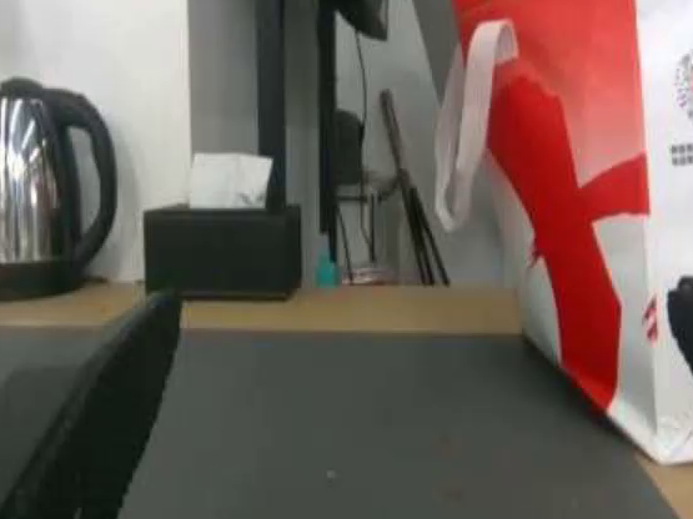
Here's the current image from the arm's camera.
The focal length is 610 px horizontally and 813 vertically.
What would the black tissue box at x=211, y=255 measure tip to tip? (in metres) 0.214
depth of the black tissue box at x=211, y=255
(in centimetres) 83.1
